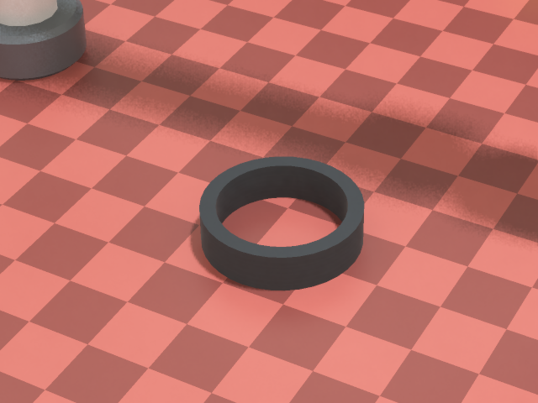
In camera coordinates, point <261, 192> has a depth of 86.0 centimeters.
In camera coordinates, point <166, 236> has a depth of 83.7 centimeters.
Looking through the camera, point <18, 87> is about 96.6 centimeters away.
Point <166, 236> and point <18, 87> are 19.5 centimeters apart.
